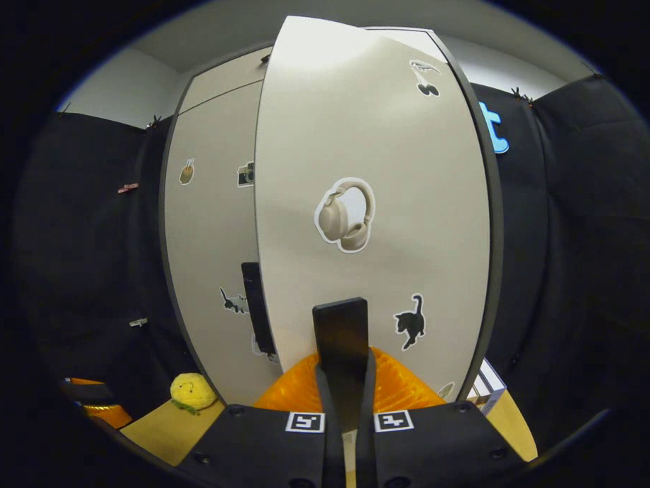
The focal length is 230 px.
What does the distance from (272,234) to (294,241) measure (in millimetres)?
14

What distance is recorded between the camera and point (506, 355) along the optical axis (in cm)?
55.4

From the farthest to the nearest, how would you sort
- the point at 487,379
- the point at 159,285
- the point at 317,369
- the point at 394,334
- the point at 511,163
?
1. the point at 159,285
2. the point at 511,163
3. the point at 487,379
4. the point at 394,334
5. the point at 317,369

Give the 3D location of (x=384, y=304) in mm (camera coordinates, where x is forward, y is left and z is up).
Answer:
(140, -38, -45)

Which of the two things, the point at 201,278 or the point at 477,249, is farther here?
the point at 201,278

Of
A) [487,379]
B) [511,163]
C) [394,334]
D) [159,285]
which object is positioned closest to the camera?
[394,334]

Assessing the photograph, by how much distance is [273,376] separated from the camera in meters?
0.290

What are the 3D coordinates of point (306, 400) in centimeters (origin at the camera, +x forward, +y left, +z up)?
(7.6, 1.0, -7.6)

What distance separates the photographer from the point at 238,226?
266 mm

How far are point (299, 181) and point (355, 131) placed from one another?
5.4 cm

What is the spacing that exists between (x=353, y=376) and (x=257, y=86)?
1.297 ft

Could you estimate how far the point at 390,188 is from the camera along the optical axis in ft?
0.443

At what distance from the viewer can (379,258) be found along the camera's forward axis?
0.451 feet

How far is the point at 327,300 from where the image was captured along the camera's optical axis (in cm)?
13.1

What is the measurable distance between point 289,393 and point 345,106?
189 mm

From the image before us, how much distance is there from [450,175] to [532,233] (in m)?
0.705

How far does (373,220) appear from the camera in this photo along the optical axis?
0.443ft

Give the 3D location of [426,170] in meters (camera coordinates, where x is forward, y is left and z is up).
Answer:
(0.137, -0.068, 0.058)

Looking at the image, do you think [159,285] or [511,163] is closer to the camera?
[511,163]

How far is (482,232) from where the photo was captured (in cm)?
15.1

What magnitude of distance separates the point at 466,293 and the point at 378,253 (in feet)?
0.297

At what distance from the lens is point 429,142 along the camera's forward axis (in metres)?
0.136

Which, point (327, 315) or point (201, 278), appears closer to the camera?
point (327, 315)
